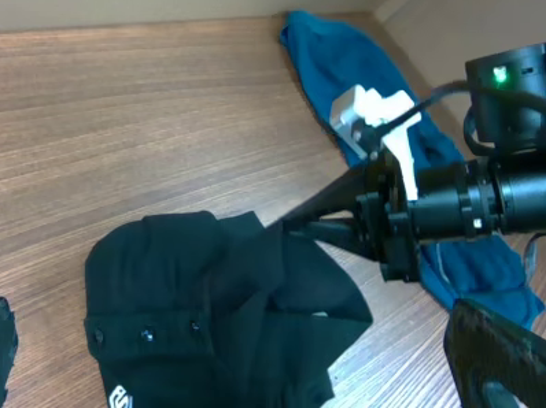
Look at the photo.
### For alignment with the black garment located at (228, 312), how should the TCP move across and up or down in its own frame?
0.4 centimetres to the left, 18.6 centimetres down

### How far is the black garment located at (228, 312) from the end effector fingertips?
26.5 centimetres

